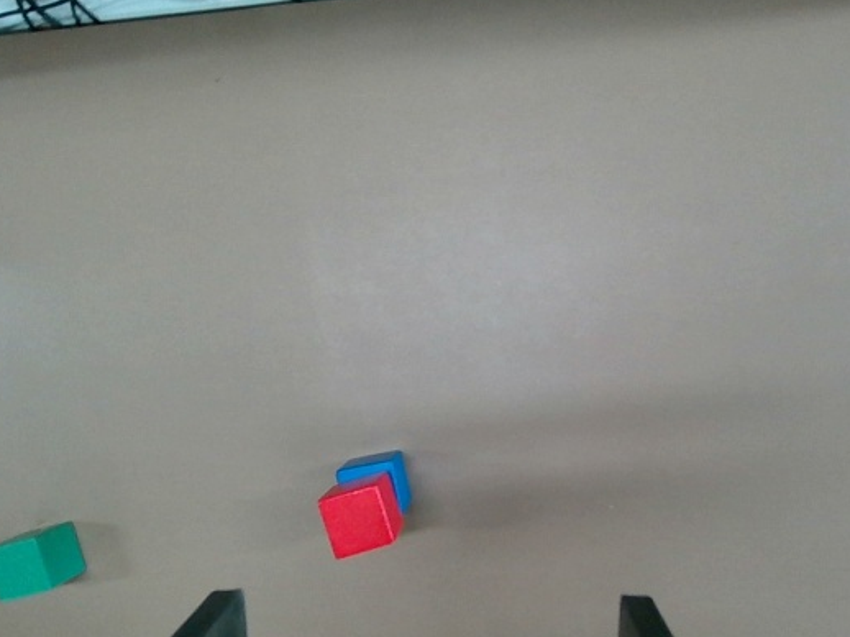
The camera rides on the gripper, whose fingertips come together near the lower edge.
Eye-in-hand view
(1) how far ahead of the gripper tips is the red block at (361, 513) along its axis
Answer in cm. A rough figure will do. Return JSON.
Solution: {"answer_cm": 32}
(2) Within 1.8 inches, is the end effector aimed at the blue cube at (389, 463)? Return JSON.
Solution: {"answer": false}
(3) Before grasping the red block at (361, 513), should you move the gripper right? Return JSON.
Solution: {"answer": false}
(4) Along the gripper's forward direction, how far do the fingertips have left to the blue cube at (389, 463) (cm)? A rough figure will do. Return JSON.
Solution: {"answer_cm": 37}
